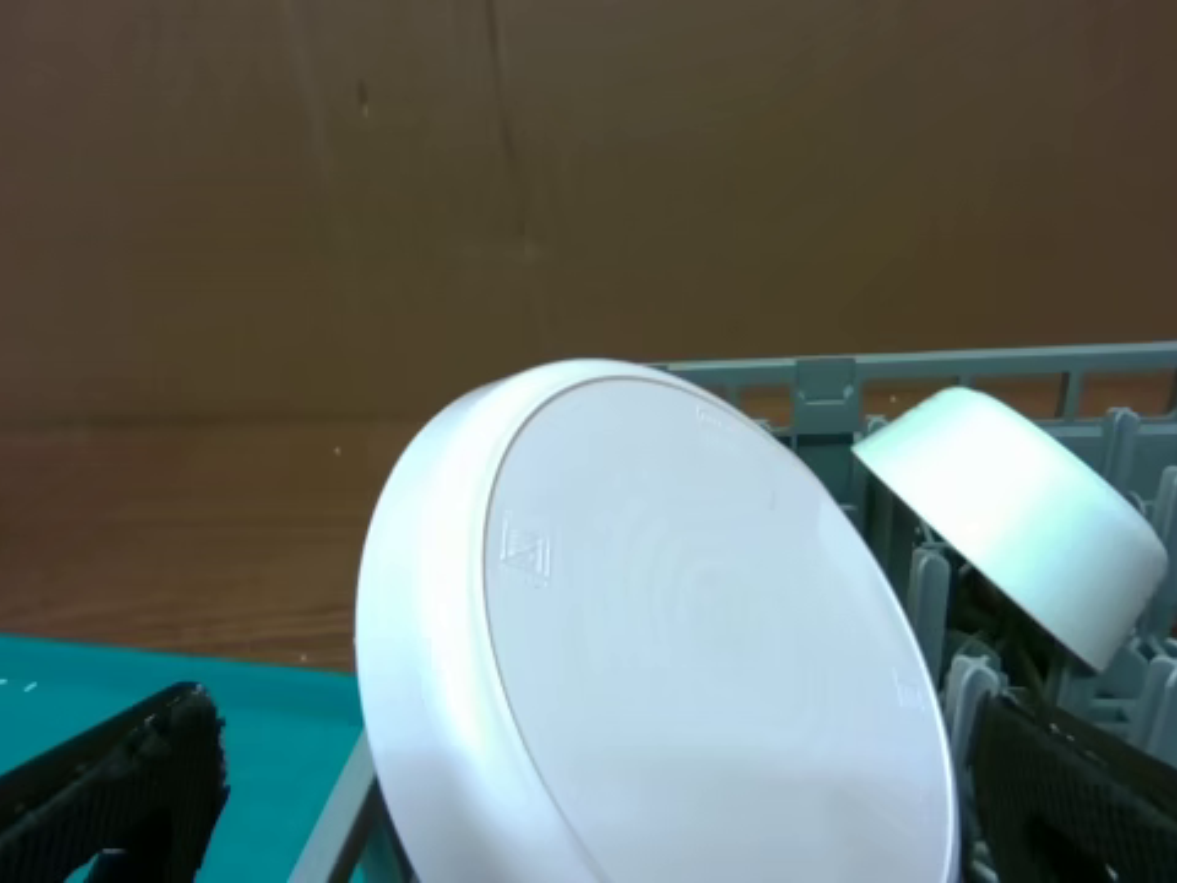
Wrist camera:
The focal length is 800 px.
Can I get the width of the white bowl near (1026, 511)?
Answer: 0.049 m
